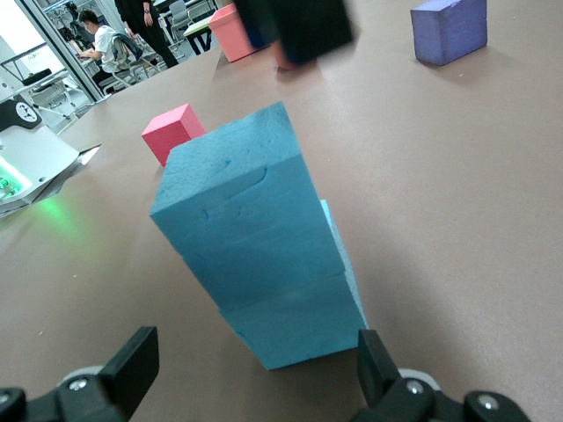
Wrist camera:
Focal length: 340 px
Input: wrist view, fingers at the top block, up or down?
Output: up
